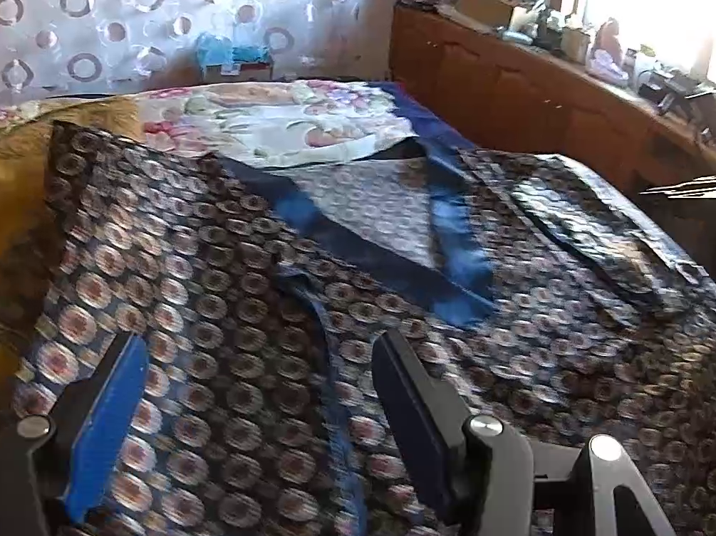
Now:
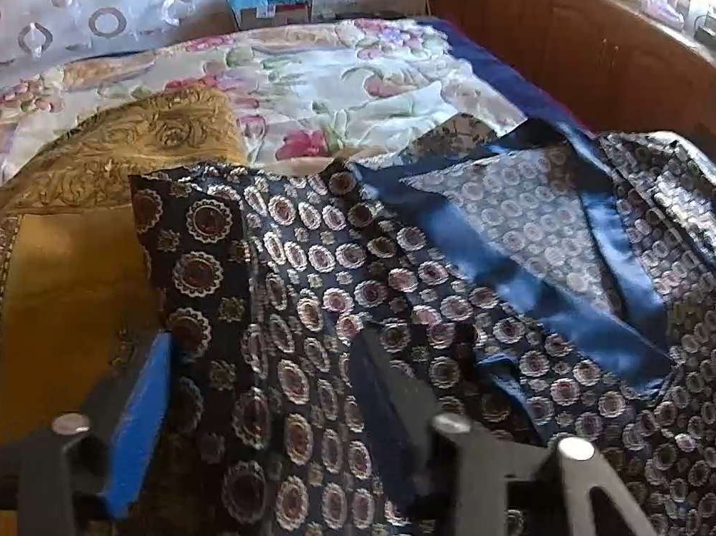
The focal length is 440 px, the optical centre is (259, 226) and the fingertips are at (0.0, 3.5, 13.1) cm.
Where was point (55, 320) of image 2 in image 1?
out of view
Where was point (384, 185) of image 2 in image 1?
[243, 170]
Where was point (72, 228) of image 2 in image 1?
[14, 166]
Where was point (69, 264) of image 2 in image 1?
[6, 184]
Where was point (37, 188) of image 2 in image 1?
out of view
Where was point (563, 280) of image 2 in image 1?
[387, 242]
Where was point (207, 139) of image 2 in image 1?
[115, 126]
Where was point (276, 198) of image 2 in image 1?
[151, 162]
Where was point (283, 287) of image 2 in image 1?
[134, 202]
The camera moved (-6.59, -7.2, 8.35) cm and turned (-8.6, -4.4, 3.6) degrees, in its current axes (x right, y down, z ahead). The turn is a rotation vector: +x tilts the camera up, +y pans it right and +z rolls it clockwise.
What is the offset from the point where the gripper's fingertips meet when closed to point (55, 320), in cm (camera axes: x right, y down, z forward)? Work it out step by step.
In image 1: out of view, so can't triangulate
Depth by eye ≈ 15.3 cm
Right of the camera ≈ -7.8 cm
Down from the camera ≈ 3.6 cm
Offset = (right, down, depth) - fingertips = (-7.8, 3.6, 15.3) - (0.0, 3.5, 13.1) = (-7.8, 0.1, 2.2) cm
Between the fingers? no
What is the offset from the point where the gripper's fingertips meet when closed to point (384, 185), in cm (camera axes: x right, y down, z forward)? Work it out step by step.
In image 1: (243, 170)
Lens distortion: small
With the camera's turn undone = (243, 170) rotated by (8.6, 4.4, -3.6) degrees = (271, 101)
Disparity in x = 271 - 384 = -113 px
Pixels from centre = 271 - 259 = 12 px
Depth = (focal length × move right - pixels from centre × move ahead) / disparity = (440 × (-6.59) - 12 × 8.35) / (-113) = (-2899.6 - 100.2) / (-113) = -2999.8 / (-113) = 26.5 cm
Right of the camera ≈ 7.7 cm
Down from the camera ≈ -2.6 cm
Offset = (right, down, depth) - fingertips = (7.7, -2.6, 26.5) - (0.0, 3.5, 13.1) = (7.7, -6.1, 13.4) cm
Between the fingers? no
